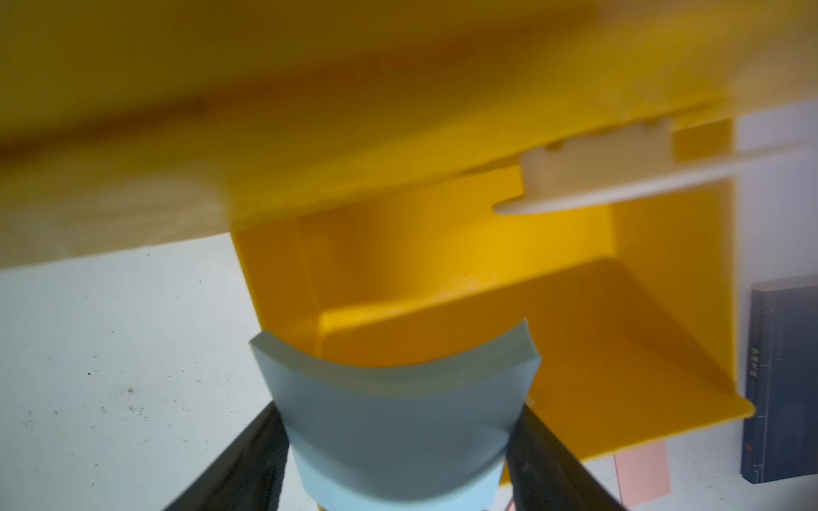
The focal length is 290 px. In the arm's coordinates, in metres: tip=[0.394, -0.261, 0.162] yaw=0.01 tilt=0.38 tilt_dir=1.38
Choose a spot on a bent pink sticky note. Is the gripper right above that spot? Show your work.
Bent pink sticky note: pixel (643, 474)
Spot straight below the gripper: (393, 325)
Offset right in the image ~ 0.251 m
Offset up in the image ~ -0.176 m
Image right, in the arm's axes = (cos(yaw), sin(yaw)) = (cos(0.01), sin(0.01)) = (1.000, 0.010)
Image up, in the arm's axes = (-sin(yaw), cos(yaw)) = (-0.010, 1.000)
Move = offset right * image right + offset up * image up = 0.251 * (1.000, 0.010) + (-0.176) * (-0.010, 1.000) = (0.253, -0.173) m
Goal = tip + move = (0.394, -0.261) + (0.253, -0.173) = (0.647, -0.434) m
Length of the move = sqrt(0.253**2 + (-0.173)**2) = 0.306 m
Lined up (within 0.02 m)? 0.306 >= 0.02, so no
